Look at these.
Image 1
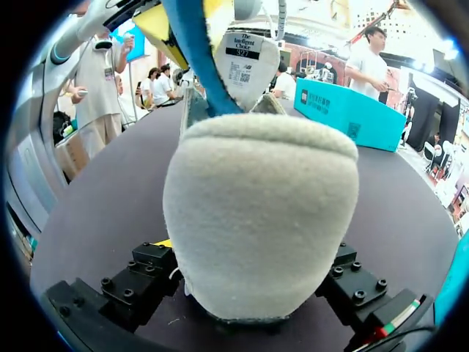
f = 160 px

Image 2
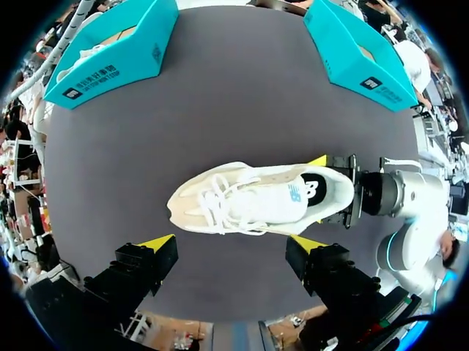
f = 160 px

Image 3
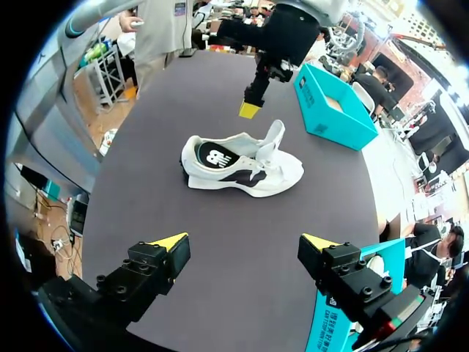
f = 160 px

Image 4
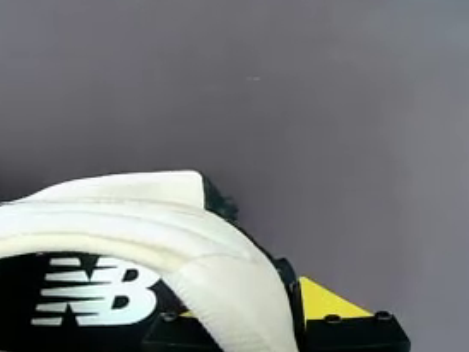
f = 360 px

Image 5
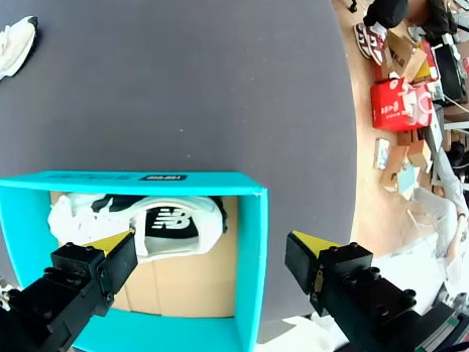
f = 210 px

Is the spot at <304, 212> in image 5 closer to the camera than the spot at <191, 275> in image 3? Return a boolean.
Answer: False
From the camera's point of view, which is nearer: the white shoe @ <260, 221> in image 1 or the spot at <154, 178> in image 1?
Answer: white shoe @ <260, 221> in image 1
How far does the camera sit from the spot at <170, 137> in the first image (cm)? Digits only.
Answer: 31.9
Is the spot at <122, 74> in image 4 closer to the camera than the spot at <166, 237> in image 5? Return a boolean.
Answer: True
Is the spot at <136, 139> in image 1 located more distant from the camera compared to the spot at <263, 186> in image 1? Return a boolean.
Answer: True
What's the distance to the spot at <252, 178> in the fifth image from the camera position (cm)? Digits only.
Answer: 34.5
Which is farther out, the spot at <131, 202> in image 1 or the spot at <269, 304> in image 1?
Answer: spot at <131, 202> in image 1
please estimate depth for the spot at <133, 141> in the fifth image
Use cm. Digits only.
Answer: 31.2
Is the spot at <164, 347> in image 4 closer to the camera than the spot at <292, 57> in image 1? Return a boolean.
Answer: True
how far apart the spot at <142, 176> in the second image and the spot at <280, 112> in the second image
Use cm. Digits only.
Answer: 30.1
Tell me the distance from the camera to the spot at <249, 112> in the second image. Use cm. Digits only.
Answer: 27.4
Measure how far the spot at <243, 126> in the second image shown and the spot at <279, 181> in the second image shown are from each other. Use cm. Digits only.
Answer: 13.5
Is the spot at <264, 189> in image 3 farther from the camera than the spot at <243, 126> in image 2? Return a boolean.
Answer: True
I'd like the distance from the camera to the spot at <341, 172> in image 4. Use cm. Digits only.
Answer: 23.5
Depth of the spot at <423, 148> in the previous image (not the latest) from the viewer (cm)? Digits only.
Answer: 24.8
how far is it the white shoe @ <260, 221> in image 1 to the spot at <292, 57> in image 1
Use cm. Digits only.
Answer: 695.1
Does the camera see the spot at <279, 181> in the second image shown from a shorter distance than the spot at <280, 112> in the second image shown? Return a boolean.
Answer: True
